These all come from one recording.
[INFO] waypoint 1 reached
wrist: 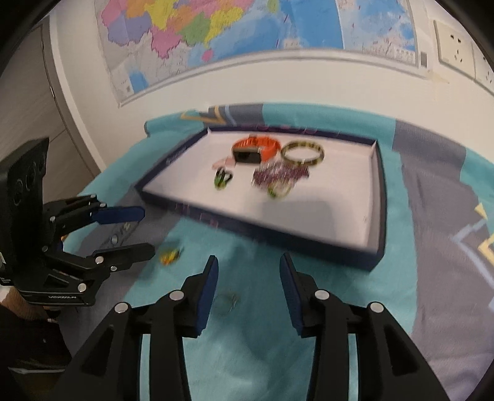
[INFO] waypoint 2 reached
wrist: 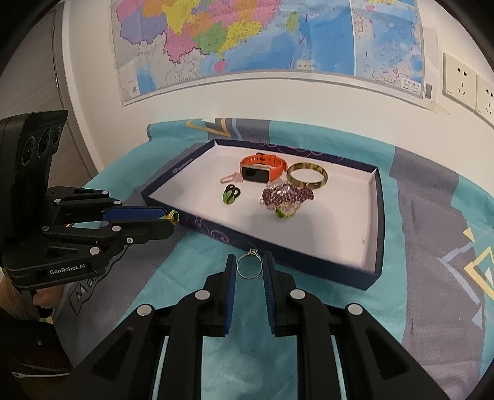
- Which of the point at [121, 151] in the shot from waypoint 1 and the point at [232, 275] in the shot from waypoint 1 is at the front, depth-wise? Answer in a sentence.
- Weighing the point at [121, 151] in the shot from waypoint 1 against the point at [232, 275] in the shot from waypoint 1 for camera distance, the nearer is the point at [232, 275] in the shot from waypoint 1.
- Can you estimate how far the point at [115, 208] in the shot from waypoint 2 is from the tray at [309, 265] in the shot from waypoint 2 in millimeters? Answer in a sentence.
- Going straight from the tray at [309, 265] in the shot from waypoint 2 to the point at [115, 208] in the shot from waypoint 2 covers 174 millimeters.
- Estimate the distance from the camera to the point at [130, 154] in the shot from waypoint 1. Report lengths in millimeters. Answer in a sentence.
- The point at [130, 154] in the shot from waypoint 1 sits 439 millimeters from the camera.
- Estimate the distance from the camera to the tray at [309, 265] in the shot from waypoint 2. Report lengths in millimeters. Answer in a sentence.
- Measured from the camera, the tray at [309, 265] in the shot from waypoint 2 is 152 millimeters away.
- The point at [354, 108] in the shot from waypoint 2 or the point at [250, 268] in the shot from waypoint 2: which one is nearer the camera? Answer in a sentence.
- When the point at [354, 108] in the shot from waypoint 2 and the point at [250, 268] in the shot from waypoint 2 are compared by distance to the camera, the closer is the point at [250, 268] in the shot from waypoint 2.
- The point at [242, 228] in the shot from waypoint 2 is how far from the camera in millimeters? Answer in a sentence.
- The point at [242, 228] in the shot from waypoint 2 lies at roughly 214 millimeters from the camera.
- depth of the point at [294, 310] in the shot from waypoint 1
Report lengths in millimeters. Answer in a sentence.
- The camera is separated from the point at [294, 310] in the shot from waypoint 1 by 79 millimeters.
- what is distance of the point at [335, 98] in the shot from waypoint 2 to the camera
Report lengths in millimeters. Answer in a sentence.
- The camera sees the point at [335, 98] in the shot from waypoint 2 at a depth of 271 millimeters.
